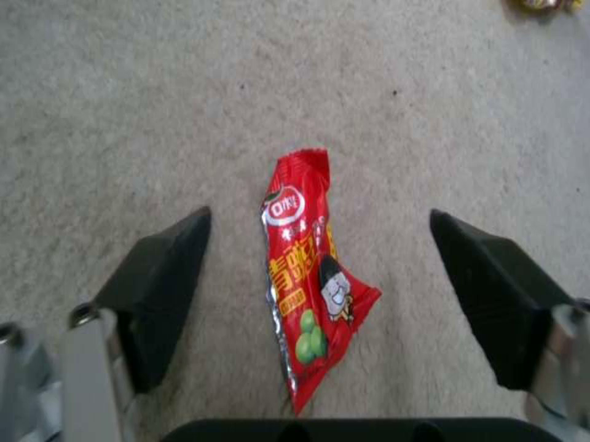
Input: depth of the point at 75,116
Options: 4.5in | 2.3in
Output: 4.5in
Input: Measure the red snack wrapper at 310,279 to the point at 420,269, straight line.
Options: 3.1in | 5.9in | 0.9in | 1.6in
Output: 3.1in
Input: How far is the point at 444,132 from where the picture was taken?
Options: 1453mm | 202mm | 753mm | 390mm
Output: 202mm
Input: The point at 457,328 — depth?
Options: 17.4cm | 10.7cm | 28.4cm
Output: 17.4cm
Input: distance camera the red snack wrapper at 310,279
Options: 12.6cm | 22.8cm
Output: 12.6cm
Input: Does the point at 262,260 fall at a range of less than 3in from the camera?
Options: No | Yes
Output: No
